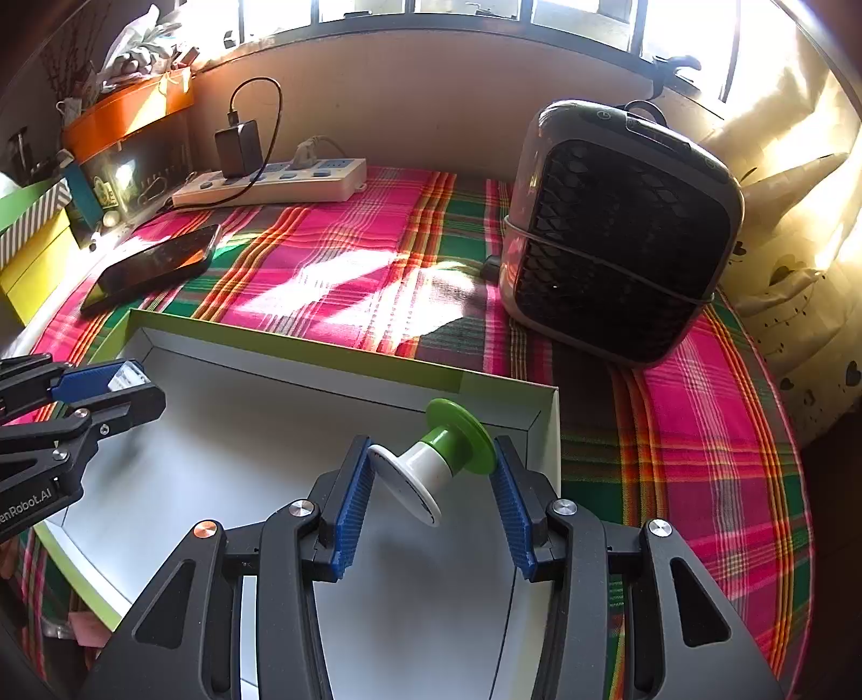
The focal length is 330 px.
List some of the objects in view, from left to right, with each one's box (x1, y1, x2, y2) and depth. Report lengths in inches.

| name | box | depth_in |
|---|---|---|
| white power strip | [172, 158, 367, 206] | 10.9 |
| black power adapter | [214, 108, 263, 179] | 10.5 |
| white plug | [289, 135, 347, 170] | 11.7 |
| black portable heater | [499, 101, 743, 366] | 4.7 |

